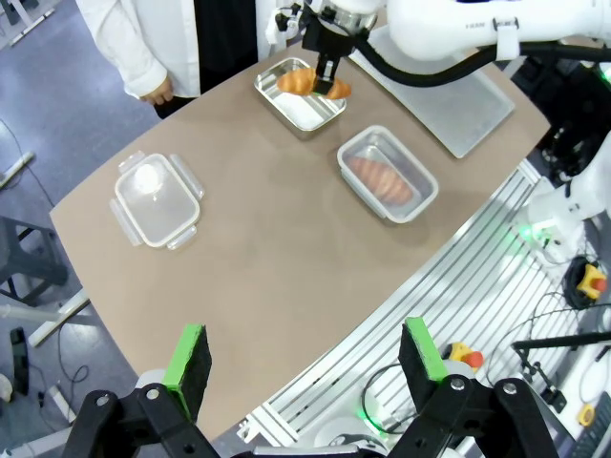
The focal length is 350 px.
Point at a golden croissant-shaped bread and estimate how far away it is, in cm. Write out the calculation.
Position in the image: (380, 178)
Edge pixels: (360, 158), (404, 202)
Span in the image = √((404 − 360)² + (202 − 158)²) = 62 px
Actual span ≈ 12.9 cm
Distance = focal length × actual span ÷ span in the image = 350 × 12.9 ÷ 62 = 72.8 cm
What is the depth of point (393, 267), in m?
0.650
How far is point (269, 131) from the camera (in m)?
0.714
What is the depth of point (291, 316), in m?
0.614
